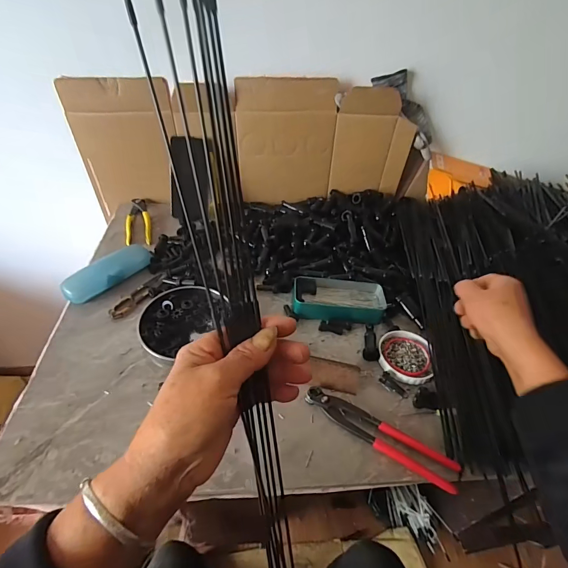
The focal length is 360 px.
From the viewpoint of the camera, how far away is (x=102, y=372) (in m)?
0.48

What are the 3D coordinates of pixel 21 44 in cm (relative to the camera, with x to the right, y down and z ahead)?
(-103.5, -94.2, 139.9)

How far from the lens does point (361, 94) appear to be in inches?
27.06

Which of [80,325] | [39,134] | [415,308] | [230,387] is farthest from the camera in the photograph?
[39,134]

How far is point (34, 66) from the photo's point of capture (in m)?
1.46

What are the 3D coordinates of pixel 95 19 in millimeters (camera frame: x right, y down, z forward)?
(-793, -1113, 1496)

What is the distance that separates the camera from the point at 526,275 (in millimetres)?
575

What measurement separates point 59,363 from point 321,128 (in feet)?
2.07

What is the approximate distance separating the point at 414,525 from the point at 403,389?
31.59 inches

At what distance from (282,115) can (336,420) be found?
0.57 m

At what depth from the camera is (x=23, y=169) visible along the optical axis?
1.51 meters

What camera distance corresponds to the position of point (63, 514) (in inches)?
8.24

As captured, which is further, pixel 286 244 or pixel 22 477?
pixel 286 244

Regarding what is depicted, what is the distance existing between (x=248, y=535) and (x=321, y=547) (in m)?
0.21

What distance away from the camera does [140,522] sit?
0.21 meters

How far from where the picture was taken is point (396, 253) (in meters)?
0.72

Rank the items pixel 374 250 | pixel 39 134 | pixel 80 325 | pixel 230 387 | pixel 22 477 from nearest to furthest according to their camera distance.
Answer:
pixel 230 387 < pixel 22 477 < pixel 80 325 < pixel 374 250 < pixel 39 134

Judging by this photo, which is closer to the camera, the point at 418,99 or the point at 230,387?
the point at 230,387

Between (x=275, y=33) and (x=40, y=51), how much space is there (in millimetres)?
1090

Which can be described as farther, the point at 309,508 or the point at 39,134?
the point at 39,134

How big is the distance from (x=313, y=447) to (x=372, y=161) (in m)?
0.62

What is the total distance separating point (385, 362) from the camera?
0.53 metres

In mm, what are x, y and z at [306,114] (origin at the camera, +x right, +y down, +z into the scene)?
(46, -341, 714)
